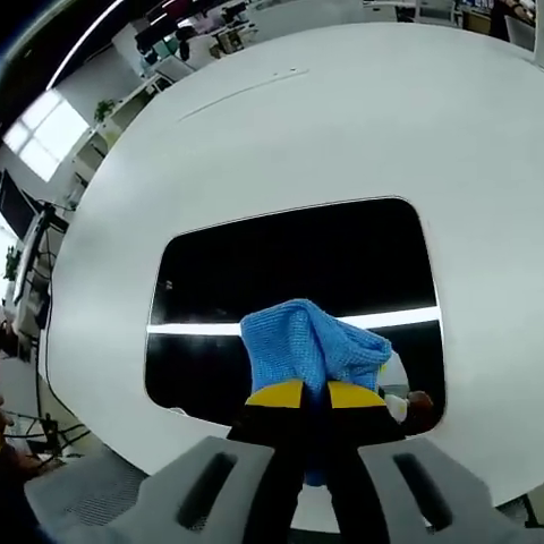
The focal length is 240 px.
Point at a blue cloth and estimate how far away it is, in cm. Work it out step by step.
Location: (292, 340)
Opposite edges: (310, 301), (322, 387)
Apparent size = sqrt((322 - 310)**2 + (387 - 301)**2) = 87 px
Physical size ~ 4.2 cm
Depth = focal length * physical size / apparent size = 240 * 4.2 / 87 = 11.6 cm
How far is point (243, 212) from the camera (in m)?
0.198
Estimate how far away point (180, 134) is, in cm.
32.1
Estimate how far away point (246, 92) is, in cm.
31.6
